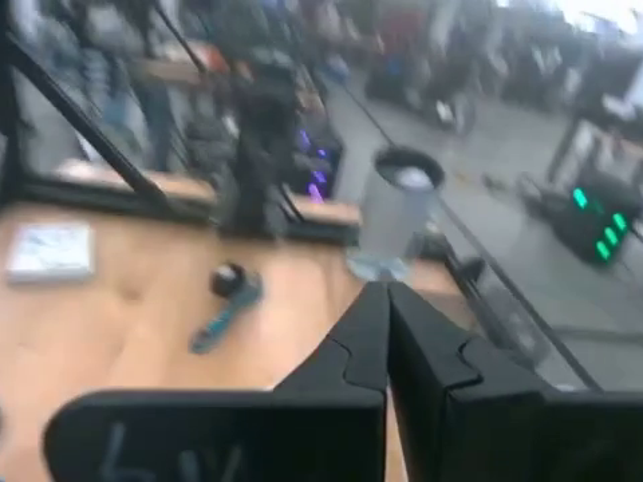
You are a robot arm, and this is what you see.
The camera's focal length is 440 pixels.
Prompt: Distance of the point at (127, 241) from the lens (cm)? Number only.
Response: 66.6

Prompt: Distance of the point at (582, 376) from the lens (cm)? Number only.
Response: 222.2

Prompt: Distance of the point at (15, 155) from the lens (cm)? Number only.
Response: 64.8

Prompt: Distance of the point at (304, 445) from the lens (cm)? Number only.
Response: 3.5

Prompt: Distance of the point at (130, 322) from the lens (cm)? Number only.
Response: 51.5

